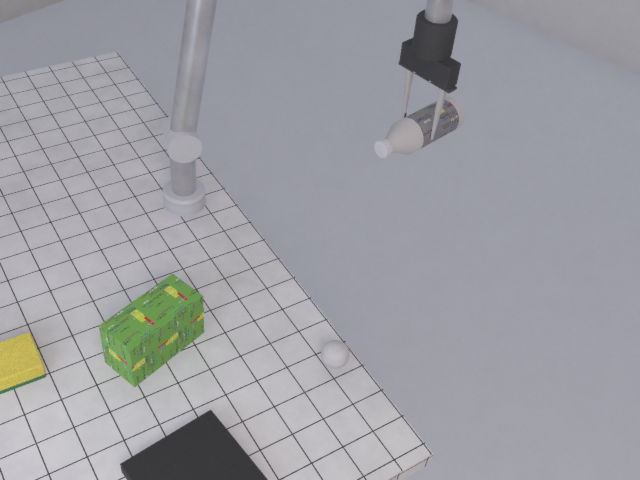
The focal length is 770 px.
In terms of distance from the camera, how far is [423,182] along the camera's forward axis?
110.03 inches

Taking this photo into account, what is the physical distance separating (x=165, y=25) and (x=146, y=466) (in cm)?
284.9

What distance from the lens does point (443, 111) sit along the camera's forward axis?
4.373 feet

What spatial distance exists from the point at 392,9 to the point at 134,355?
3.102m

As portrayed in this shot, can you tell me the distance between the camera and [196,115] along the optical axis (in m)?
1.155

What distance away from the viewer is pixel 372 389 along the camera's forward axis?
1.053 metres

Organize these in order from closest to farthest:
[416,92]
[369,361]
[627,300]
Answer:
[369,361], [627,300], [416,92]

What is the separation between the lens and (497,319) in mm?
2345

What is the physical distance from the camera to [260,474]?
36.37 inches

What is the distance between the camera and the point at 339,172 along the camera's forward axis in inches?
109.96

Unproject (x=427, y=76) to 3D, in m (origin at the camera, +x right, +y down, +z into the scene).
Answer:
(0.174, -0.264, 1.237)

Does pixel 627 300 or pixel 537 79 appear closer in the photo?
pixel 627 300

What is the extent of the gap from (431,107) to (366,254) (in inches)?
47.12

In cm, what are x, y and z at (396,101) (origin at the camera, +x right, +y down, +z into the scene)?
(31.6, -57.2, 316.3)

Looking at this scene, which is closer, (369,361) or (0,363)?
(0,363)

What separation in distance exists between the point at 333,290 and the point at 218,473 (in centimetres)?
146.6

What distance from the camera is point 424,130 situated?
1302 mm

